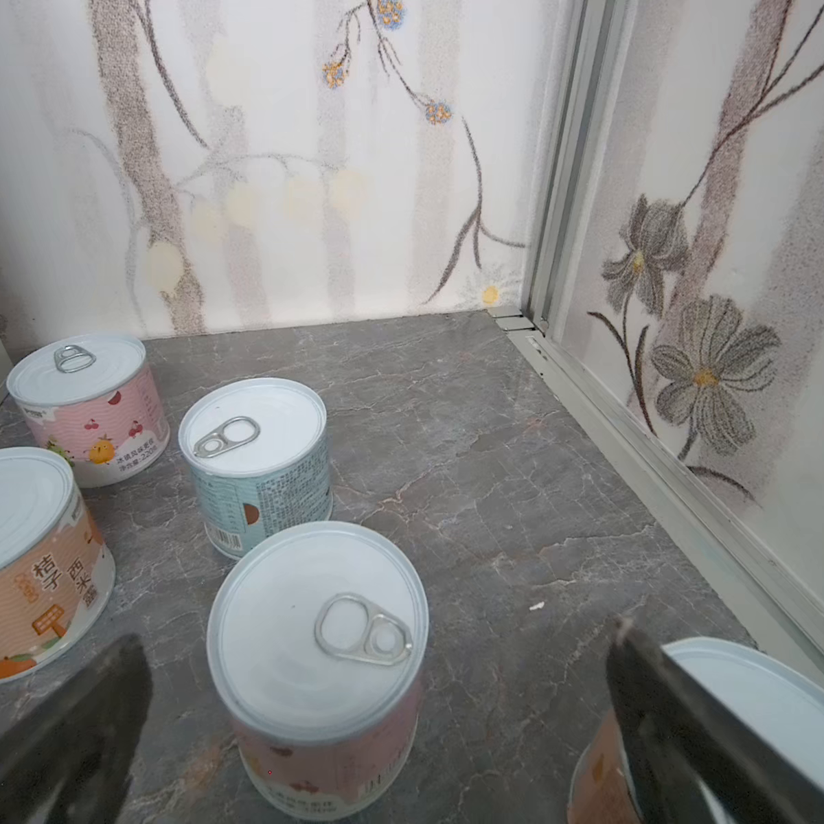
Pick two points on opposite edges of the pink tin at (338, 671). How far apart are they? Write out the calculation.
Actual size ≈ 7.0 cm
Opposite edges: (206, 656), (422, 682)
Apparent size = √((422 - 206)² + (682 - 656)²) = 218 px
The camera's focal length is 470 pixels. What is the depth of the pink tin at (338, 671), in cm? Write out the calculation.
Distance = focal length × actual size / apparent size = 470 × 7.0 / 218 = 15.1 cm
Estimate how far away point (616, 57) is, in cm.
39.3
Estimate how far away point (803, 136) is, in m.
0.26
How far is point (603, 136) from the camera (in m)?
0.42
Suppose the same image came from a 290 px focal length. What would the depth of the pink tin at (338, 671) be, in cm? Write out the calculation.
Distance = focal length × actual size / apparent size = 290 × 7.0 / 218 = 9.3 cm
